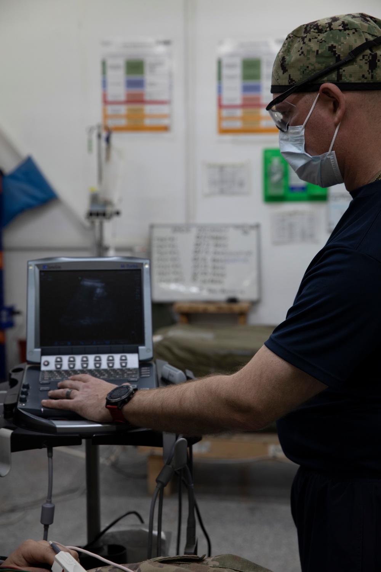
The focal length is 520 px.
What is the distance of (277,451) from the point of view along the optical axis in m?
2.38

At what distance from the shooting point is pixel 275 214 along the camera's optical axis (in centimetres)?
364

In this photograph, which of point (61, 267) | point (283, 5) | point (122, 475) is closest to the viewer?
point (61, 267)

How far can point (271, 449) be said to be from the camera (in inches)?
93.8

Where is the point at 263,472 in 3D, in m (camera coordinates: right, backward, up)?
(0.38, -2.66, -0.95)

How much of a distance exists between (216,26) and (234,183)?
1079 millimetres

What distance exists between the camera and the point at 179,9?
3.60m

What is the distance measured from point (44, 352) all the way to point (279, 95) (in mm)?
767

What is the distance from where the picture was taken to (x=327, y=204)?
3.58m

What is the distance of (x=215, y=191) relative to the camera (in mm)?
3686

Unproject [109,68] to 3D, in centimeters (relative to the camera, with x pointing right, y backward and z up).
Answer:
(-57, -367, 153)

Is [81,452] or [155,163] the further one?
[155,163]

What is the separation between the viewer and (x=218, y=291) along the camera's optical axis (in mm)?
3645

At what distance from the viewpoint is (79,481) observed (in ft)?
8.23

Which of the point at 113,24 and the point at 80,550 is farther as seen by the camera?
the point at 113,24

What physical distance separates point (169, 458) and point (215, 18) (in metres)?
3.33

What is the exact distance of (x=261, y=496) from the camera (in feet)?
7.88

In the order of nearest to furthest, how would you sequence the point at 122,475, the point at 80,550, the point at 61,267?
1. the point at 80,550
2. the point at 61,267
3. the point at 122,475

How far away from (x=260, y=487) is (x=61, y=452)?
43.6 inches

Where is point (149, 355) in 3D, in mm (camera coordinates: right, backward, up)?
(-97, -1237, -165)

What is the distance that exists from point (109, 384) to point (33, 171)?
2.96 m

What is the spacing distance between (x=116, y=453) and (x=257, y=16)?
2.98 m
